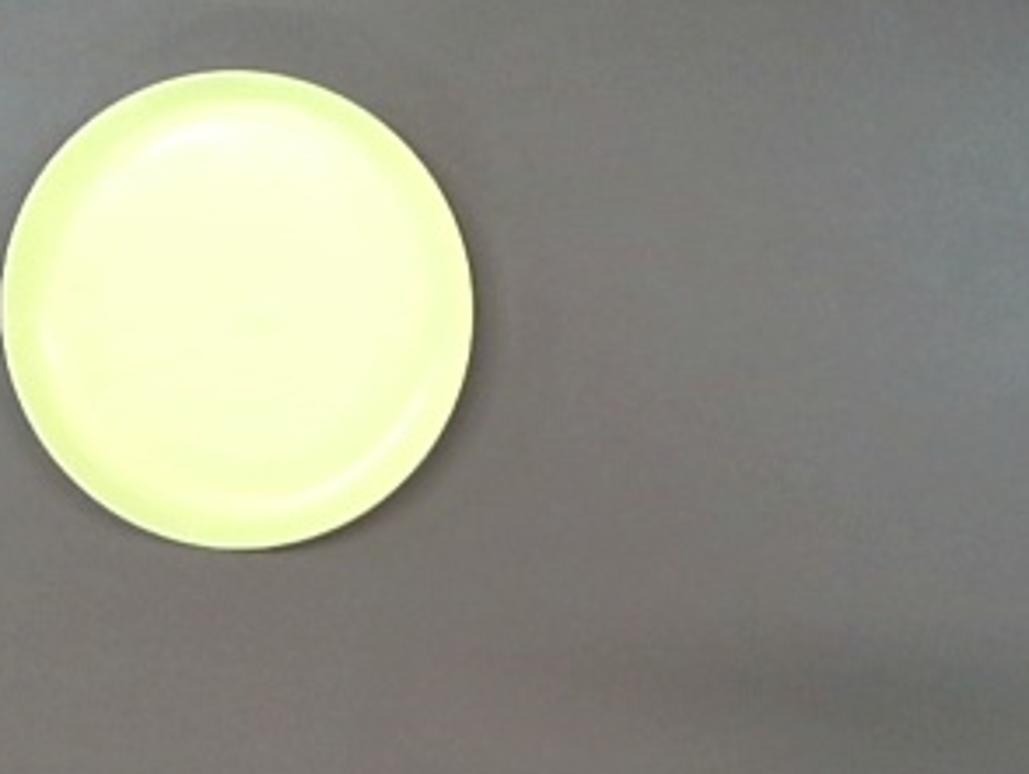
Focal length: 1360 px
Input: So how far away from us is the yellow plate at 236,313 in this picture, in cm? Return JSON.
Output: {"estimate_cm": 53.8}
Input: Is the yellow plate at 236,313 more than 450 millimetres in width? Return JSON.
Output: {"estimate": false}
